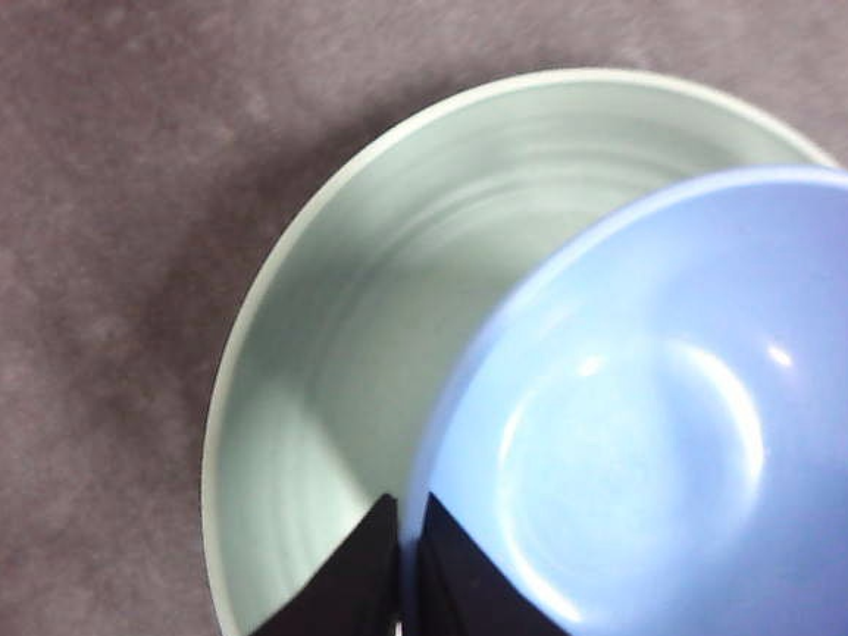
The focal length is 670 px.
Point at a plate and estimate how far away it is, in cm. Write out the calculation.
Location: (371, 294)
Edge pixels: (202, 475), (688, 82)
Size in pixels = √((688 − 202)² + (475 − 82)²) = 625 px
Physical size ≈ 15.2 cm
Depth = focal length × physical size ÷ size in pixels = 670 × 15.2 ÷ 625 = 16.3 cm
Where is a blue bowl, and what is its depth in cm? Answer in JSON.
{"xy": [648, 436], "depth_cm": 16.6}
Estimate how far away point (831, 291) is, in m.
0.145
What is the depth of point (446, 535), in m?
0.102
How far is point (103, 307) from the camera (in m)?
0.165
